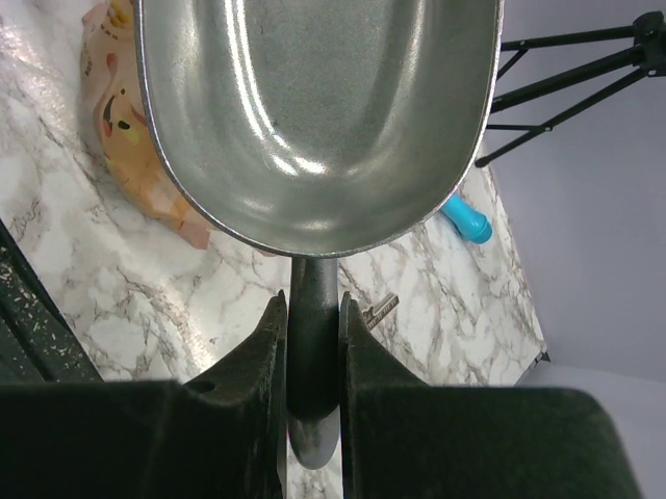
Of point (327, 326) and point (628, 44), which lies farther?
point (628, 44)

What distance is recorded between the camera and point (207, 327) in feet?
1.483

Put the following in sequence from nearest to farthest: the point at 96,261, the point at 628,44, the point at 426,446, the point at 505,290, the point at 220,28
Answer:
1. the point at 426,446
2. the point at 220,28
3. the point at 96,261
4. the point at 628,44
5. the point at 505,290

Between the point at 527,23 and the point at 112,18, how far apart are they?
59.9 cm

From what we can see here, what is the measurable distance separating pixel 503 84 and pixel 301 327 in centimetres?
69.0

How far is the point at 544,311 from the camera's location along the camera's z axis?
842 millimetres

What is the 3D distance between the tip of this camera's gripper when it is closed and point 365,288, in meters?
0.439

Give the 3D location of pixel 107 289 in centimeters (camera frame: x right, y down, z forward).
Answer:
(-22.3, 3.7, 39.6)

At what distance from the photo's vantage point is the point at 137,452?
0.033 m

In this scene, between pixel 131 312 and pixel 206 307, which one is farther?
pixel 206 307

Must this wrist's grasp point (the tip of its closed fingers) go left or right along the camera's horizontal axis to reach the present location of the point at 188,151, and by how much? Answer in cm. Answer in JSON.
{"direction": "left", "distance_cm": 3.0}

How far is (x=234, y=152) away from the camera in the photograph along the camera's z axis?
0.361 ft

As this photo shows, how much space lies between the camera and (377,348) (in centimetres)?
9.4

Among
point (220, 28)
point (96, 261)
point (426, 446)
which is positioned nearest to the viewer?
point (426, 446)

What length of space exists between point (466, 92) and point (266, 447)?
0.090 metres

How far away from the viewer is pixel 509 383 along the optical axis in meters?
0.789

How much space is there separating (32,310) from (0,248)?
61mm

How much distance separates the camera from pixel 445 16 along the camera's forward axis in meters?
0.099

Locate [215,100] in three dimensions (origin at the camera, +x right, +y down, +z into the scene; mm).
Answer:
(-31, -39, 106)

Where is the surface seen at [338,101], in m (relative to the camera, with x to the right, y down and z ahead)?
(0.001, -0.042, 0.113)

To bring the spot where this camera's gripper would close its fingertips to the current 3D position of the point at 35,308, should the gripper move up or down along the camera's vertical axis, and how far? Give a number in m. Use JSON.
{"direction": "down", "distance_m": 0.033}

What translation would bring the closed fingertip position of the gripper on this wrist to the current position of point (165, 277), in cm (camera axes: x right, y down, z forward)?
(-17.2, 0.7, 27.9)

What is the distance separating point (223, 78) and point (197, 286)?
372 mm

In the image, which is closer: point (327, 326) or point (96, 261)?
point (327, 326)

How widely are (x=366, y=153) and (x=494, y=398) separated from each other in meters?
0.091

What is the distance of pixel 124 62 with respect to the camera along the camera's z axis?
30.3 cm

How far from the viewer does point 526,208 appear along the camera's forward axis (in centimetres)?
76.7
